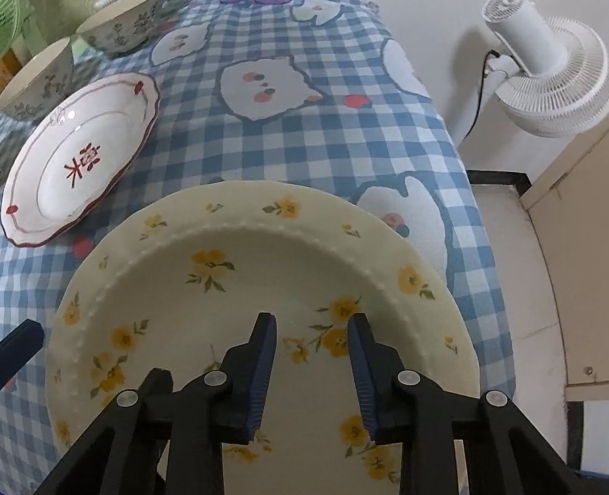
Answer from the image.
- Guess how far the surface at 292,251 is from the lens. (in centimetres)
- Estimated at 12.8 centimetres.
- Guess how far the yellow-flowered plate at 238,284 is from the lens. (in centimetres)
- Estimated at 13.9 centimetres.
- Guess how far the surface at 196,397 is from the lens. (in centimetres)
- Estimated at 6.7 centimetres.
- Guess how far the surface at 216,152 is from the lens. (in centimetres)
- Estimated at 19.6 centimetres.
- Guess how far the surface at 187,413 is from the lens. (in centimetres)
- Estimated at 6.1 centimetres.
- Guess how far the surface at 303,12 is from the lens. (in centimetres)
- Estimated at 28.7 centimetres.
